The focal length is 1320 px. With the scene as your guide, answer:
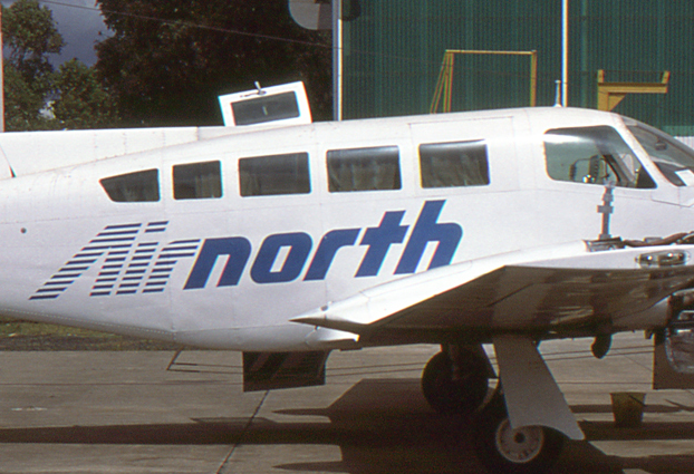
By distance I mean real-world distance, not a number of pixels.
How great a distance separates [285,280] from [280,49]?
39480 mm

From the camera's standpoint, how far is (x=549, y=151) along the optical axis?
34.6ft

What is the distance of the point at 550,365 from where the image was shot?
18.0 meters

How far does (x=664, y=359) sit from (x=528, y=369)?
1.43 metres

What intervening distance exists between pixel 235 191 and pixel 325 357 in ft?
6.50

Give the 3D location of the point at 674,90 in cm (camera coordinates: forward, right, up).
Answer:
(3094, 764, 342)

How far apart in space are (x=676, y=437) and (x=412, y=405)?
9.99 ft

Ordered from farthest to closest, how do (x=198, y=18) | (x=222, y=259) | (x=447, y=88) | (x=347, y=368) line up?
(x=198, y=18) → (x=447, y=88) → (x=347, y=368) → (x=222, y=259)

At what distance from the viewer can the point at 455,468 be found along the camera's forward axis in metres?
10.6

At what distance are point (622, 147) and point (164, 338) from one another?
13.4ft

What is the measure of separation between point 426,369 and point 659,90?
1824cm

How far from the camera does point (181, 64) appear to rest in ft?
161

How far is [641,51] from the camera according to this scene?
30927 millimetres

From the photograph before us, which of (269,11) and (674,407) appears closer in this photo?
(674,407)

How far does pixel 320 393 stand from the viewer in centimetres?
1513

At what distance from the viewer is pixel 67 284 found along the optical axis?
35.9 feet

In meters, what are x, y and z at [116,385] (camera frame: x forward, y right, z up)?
(15.76, -2.76, -1.77)

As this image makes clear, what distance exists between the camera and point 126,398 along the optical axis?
1465 centimetres

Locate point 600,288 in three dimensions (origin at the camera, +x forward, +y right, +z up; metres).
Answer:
(8.93, 1.71, -0.35)

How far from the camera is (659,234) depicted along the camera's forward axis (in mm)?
10369

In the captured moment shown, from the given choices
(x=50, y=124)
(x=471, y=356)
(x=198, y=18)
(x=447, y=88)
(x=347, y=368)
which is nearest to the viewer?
(x=471, y=356)

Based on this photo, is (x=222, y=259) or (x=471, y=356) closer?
(x=222, y=259)

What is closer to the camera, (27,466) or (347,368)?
(27,466)
